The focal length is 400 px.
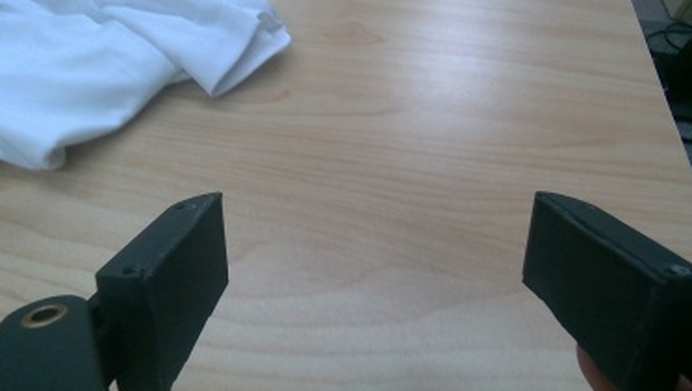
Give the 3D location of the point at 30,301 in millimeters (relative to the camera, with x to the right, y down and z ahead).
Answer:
(-130, 44, 165)

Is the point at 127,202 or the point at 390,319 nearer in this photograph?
the point at 390,319

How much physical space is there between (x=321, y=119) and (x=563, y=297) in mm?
161

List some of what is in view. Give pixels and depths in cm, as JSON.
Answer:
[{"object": "cloth", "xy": [89, 54], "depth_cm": 21.1}]

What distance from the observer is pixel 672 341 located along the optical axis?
0.067 m

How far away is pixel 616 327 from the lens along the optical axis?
73 millimetres

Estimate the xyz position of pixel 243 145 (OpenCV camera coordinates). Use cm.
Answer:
(-5.4, -2.6, 21.1)

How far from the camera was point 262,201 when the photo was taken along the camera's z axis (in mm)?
192

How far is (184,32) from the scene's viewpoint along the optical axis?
0.225 metres

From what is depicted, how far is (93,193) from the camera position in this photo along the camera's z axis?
0.195m

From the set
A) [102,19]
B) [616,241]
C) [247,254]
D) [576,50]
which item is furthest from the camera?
[576,50]

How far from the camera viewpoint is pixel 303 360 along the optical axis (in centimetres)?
15.2

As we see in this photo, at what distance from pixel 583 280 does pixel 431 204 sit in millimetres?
112

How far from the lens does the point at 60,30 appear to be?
228mm

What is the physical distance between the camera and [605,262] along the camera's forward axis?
7.4 cm

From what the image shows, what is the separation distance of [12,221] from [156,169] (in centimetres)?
6.8

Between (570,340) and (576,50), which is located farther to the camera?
(576,50)

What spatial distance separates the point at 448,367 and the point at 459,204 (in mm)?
74
